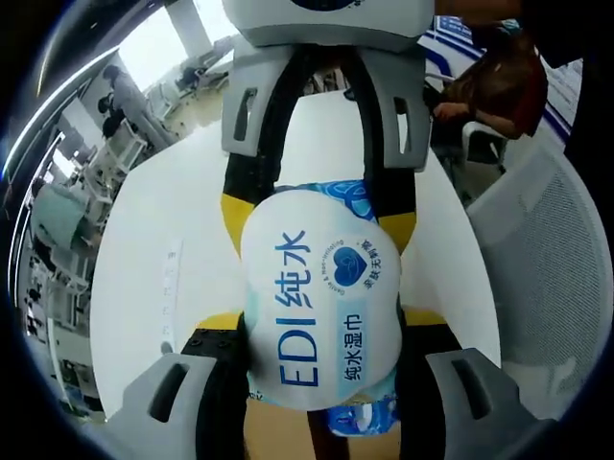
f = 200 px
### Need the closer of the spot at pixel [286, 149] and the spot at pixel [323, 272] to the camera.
The spot at pixel [323, 272] is nearer.

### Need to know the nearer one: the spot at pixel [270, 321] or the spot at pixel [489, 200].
The nearer one is the spot at pixel [270, 321].

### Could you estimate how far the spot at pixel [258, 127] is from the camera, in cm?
Estimated at 8.6 centimetres.

